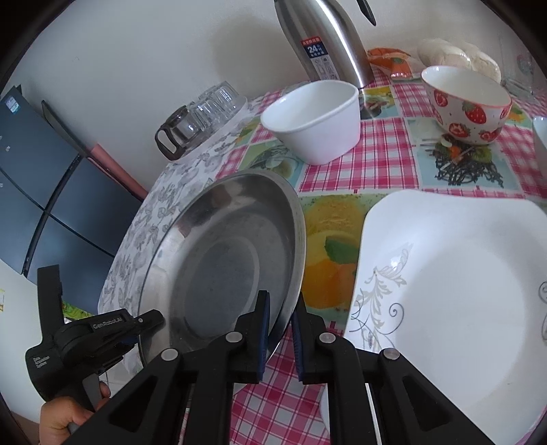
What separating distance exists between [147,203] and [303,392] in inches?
21.71

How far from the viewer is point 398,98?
21.9 centimetres

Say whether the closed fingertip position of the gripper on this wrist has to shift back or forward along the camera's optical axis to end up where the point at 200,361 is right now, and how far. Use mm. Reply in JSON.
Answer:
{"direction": "back", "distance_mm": 62}

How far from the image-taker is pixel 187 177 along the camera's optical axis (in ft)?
1.32

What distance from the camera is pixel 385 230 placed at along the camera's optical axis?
0.13 meters

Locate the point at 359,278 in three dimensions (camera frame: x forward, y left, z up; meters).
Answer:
(0.118, -0.049, -0.022)

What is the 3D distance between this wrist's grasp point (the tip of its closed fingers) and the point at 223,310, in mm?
76

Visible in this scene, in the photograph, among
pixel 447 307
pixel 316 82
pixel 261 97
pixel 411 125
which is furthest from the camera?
pixel 261 97

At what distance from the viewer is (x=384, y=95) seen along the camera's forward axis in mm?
236

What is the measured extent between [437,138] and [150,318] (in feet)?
1.23

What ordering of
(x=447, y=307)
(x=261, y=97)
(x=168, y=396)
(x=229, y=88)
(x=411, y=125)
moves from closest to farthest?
1. (x=168, y=396)
2. (x=447, y=307)
3. (x=411, y=125)
4. (x=229, y=88)
5. (x=261, y=97)

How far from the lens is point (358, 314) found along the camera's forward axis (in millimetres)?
111

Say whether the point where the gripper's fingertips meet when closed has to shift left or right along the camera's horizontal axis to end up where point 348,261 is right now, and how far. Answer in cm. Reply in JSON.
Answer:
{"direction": "right", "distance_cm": 5.3}

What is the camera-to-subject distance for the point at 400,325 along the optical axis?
0.11m

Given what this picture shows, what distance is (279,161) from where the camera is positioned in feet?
0.86

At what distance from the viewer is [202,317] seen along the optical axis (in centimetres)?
19.0

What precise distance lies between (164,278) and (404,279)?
0.26m

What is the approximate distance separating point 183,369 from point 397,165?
8.85 inches

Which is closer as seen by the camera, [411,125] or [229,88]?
[411,125]

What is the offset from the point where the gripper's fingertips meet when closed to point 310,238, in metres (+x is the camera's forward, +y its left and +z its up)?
(0.053, -0.028, 0.039)

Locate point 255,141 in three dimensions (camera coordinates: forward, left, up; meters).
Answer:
(0.326, 0.037, 0.170)

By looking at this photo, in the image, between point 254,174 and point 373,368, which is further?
point 254,174

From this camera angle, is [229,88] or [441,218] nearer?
[441,218]

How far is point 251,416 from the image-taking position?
12.0cm

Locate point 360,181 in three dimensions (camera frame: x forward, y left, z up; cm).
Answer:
(18.5, -8.0, 5.7)

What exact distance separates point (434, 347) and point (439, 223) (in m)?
0.08

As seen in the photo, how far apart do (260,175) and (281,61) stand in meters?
0.46
